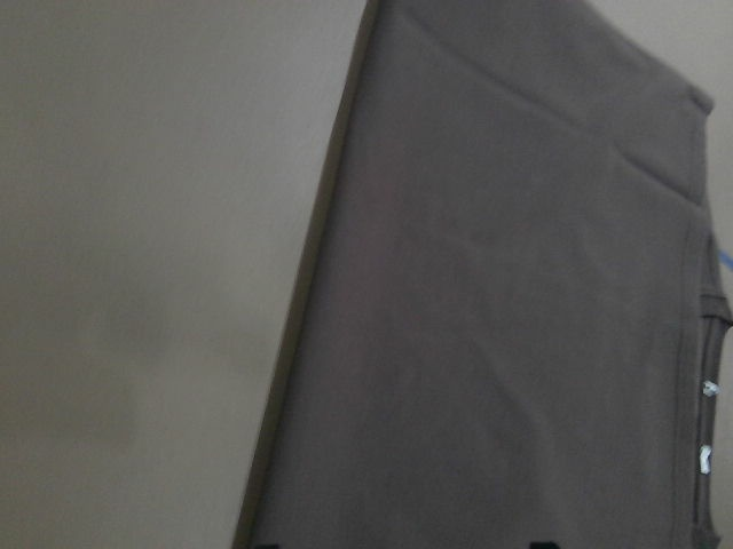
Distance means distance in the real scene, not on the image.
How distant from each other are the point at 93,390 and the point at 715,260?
1.281 feet

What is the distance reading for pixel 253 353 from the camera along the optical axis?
0.671 feet

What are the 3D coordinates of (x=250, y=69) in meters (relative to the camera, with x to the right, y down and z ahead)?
(-0.046, -0.083, 0.212)

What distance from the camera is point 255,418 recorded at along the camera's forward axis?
204mm

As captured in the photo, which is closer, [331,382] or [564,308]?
[331,382]

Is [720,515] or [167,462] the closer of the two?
[167,462]

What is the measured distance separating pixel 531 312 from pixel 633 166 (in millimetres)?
129

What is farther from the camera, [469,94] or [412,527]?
[469,94]

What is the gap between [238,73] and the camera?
20.9cm

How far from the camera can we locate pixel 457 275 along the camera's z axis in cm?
25.7

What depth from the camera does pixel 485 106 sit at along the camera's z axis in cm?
27.3

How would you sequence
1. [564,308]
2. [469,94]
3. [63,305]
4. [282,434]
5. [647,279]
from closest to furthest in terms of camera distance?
[63,305] → [282,434] → [469,94] → [564,308] → [647,279]

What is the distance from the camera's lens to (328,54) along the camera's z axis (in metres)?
0.231

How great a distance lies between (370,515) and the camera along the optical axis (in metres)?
0.224

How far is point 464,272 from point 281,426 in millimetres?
113

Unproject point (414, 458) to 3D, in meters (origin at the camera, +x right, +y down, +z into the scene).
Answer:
(0.021, 0.081, 0.238)

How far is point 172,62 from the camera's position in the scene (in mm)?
196

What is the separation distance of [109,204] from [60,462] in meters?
0.087

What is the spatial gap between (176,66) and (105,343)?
0.104 metres

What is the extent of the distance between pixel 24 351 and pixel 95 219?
48 millimetres

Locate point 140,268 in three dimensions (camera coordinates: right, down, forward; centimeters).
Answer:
(-7.9, -0.3, 18.7)

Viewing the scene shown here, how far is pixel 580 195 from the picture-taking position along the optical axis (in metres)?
0.306

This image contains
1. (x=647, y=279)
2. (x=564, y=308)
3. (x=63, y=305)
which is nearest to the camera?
(x=63, y=305)
